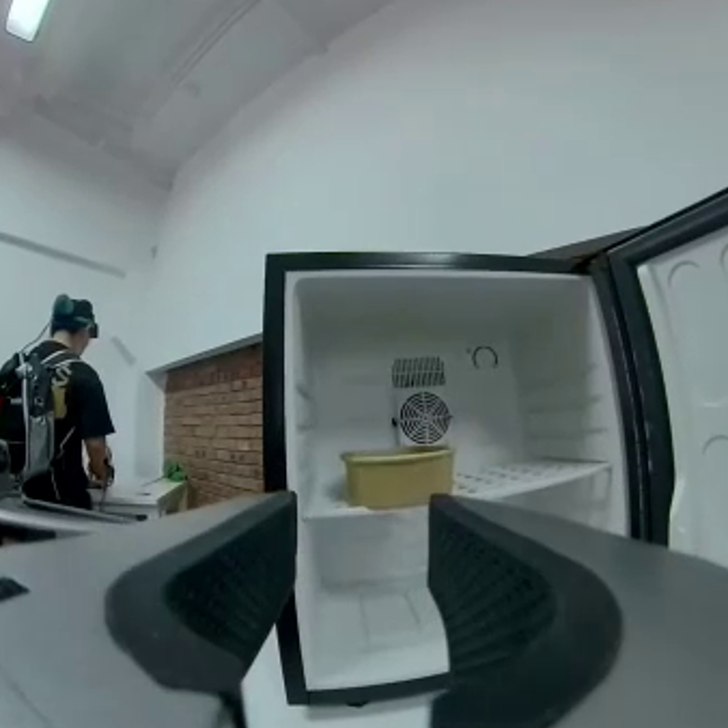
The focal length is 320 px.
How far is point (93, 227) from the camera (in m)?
1.893
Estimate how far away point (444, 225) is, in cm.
94.5
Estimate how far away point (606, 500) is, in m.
0.320
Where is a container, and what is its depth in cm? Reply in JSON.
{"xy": [403, 474], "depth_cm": 29.5}
